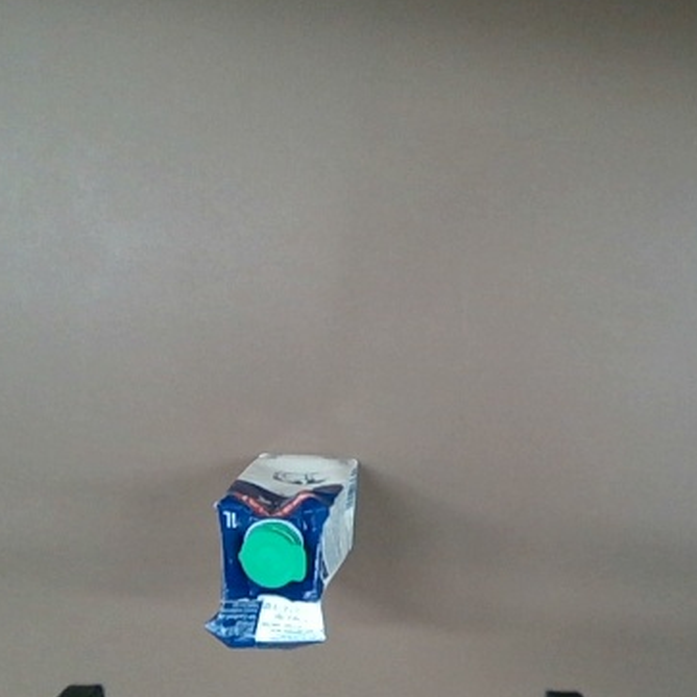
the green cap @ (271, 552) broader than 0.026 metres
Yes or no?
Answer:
Yes.
